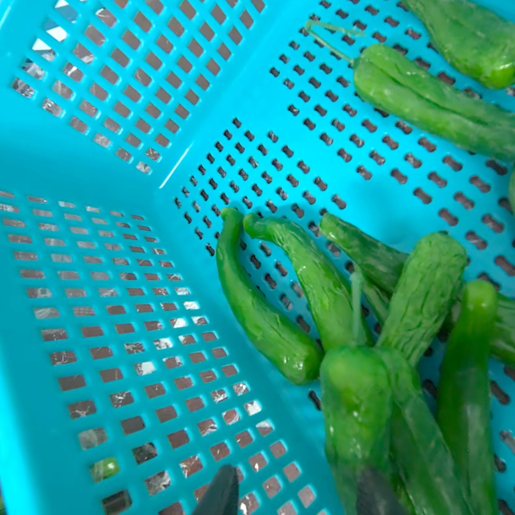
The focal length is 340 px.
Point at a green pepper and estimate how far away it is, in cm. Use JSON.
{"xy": [277, 337], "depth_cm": 16.1}
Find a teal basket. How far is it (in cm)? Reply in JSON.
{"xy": [144, 107], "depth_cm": 22.1}
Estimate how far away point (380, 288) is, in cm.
15.1
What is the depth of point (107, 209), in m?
0.22
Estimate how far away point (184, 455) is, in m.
0.12
